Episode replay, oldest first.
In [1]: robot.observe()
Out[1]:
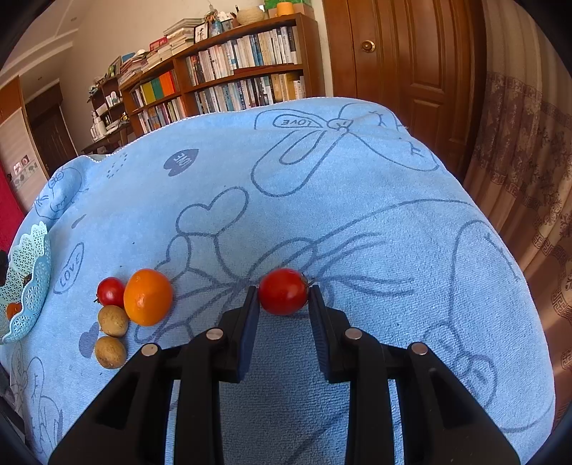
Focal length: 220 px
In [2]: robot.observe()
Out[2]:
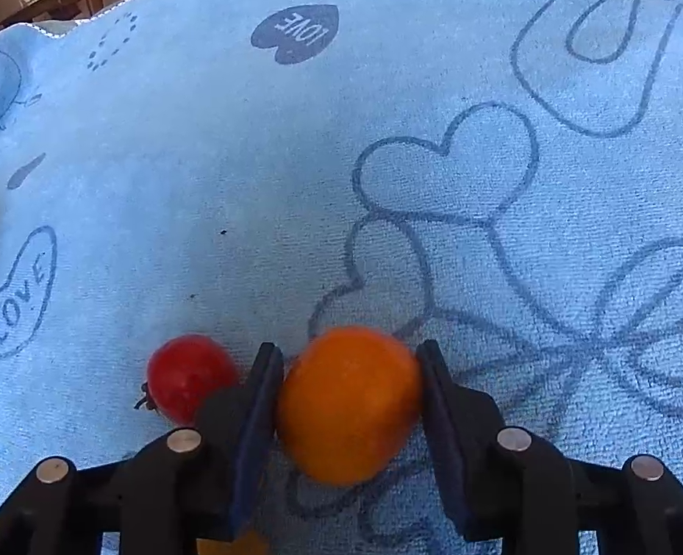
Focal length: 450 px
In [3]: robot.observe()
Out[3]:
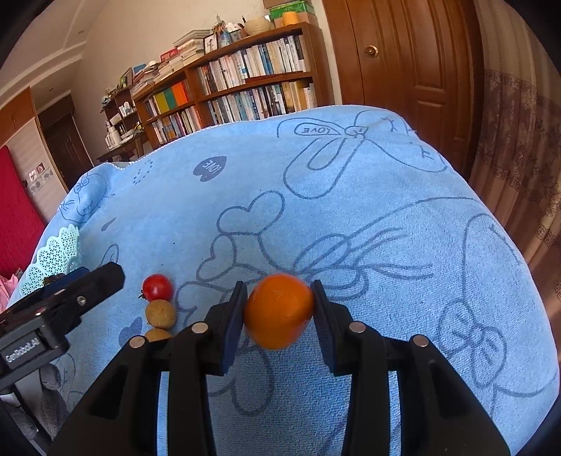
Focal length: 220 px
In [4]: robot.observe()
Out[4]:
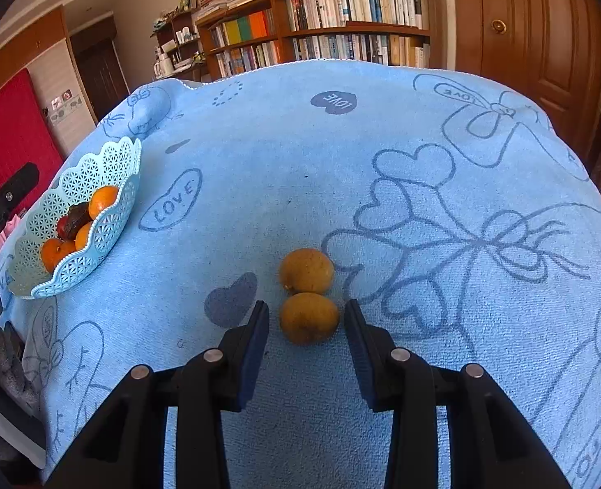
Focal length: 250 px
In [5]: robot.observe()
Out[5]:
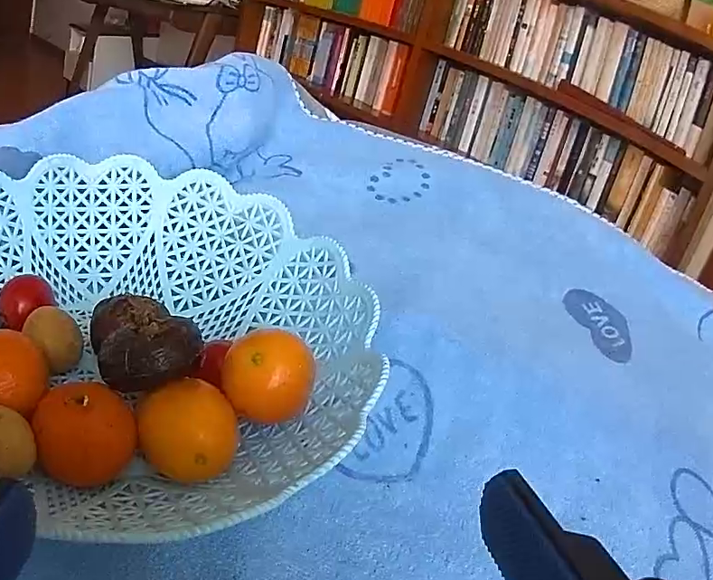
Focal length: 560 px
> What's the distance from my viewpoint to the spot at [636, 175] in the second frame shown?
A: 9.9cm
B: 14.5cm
B
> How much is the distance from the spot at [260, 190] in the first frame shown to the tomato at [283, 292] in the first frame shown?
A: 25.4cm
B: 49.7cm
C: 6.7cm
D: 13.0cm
D
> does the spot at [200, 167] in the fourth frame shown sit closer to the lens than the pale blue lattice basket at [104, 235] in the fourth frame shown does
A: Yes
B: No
B
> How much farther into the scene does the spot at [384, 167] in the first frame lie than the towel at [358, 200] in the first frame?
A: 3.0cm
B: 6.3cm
A
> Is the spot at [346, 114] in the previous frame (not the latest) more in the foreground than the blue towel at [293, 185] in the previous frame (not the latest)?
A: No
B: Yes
A
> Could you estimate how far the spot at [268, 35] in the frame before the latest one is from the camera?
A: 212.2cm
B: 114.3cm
B
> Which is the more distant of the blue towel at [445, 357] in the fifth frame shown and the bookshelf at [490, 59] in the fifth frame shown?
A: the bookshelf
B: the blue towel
A
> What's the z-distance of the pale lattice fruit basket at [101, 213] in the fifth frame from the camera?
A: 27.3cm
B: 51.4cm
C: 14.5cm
A
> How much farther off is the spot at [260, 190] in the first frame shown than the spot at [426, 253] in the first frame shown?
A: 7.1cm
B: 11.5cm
A
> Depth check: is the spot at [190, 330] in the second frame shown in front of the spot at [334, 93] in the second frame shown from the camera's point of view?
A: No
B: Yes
B
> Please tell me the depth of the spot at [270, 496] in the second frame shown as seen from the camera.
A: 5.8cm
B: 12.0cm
B
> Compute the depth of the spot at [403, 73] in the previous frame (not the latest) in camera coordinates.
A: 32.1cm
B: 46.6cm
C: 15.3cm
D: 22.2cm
A
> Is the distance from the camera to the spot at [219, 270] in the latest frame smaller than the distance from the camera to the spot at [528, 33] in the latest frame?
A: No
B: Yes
B
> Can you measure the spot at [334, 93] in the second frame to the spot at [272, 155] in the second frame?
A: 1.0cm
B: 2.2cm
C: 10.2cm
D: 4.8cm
D
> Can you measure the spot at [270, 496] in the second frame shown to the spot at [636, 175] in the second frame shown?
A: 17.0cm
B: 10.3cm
A
